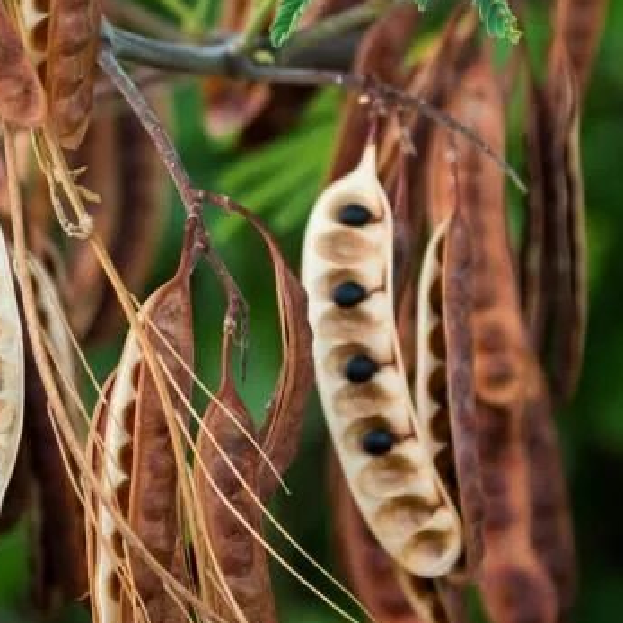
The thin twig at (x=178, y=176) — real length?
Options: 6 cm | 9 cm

6 cm

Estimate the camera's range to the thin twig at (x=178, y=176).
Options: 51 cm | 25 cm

51 cm

